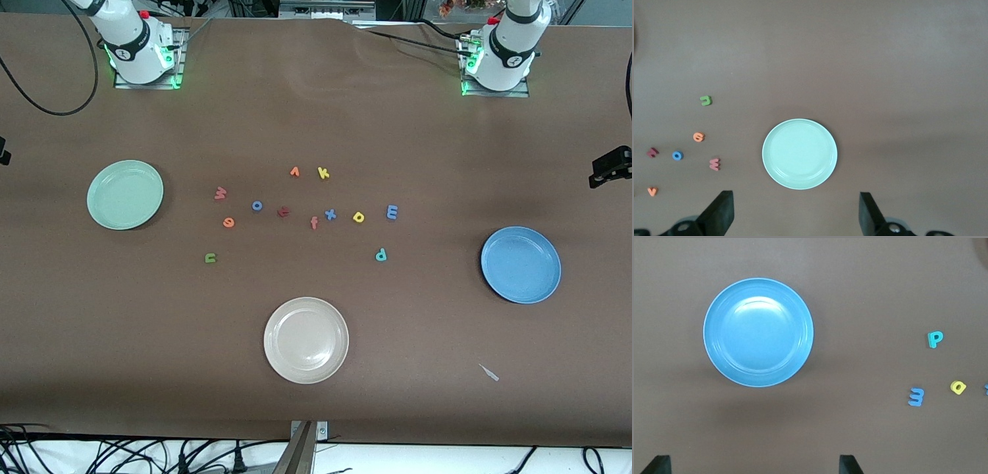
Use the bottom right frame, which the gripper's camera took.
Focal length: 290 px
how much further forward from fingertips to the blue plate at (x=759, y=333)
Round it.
Approx. 37 cm.
